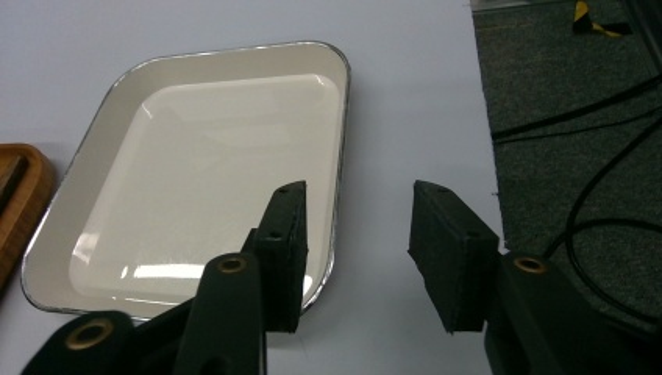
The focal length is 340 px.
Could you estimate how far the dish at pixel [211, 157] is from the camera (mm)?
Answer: About 188mm.
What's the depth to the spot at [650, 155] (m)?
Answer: Roughly 0.741m from the viewpoint.
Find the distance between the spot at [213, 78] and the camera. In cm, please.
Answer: The camera is 21.3cm from the spot at [213, 78].
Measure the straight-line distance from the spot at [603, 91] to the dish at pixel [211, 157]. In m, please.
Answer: Around 1.007m.
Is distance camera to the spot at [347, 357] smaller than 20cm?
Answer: yes
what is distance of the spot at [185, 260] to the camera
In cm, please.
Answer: 16.2cm from the camera.
